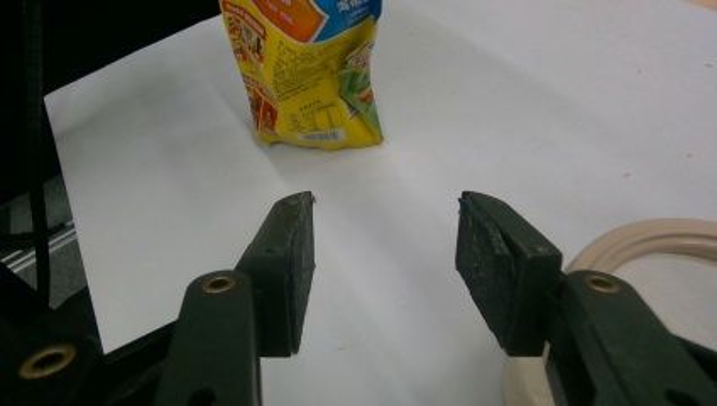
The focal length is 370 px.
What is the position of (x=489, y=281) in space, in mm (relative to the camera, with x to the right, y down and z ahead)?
(32, 19, 87)

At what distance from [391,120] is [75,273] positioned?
3.774 feet

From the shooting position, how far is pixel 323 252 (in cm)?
22.1

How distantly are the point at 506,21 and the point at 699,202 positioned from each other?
0.209 m

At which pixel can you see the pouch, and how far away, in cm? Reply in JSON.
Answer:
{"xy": [308, 76], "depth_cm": 20.3}

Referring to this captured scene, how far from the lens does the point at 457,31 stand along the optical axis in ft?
1.063

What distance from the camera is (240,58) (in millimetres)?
229

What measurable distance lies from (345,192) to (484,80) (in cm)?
14.2

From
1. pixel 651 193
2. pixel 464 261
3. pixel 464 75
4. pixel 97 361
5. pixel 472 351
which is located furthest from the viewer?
pixel 464 75

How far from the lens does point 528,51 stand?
291mm

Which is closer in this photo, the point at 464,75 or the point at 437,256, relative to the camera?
the point at 437,256

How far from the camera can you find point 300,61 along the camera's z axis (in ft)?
0.620

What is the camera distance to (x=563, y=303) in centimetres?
7.0

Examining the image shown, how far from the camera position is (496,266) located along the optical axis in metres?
0.084

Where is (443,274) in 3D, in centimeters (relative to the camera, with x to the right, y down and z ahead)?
(4.7, 3.9, 19.9)

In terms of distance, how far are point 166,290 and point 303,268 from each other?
0.574ft

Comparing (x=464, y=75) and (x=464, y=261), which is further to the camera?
(x=464, y=75)

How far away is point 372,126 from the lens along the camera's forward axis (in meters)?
0.251
